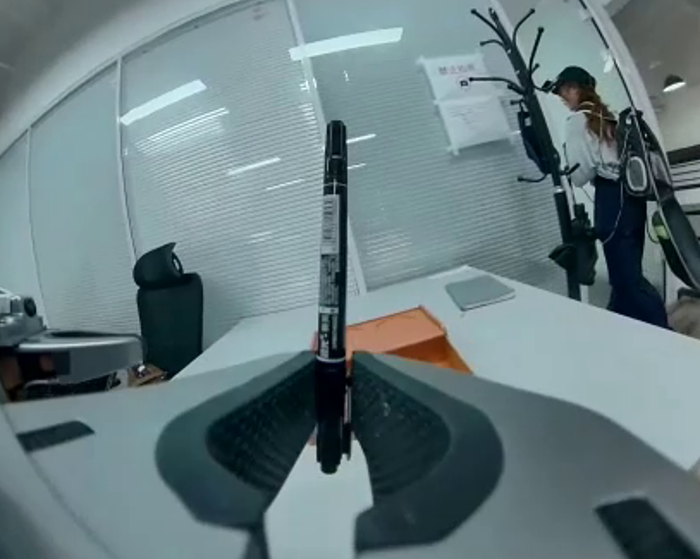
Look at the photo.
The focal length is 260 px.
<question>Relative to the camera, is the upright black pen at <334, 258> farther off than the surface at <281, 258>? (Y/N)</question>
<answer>N</answer>
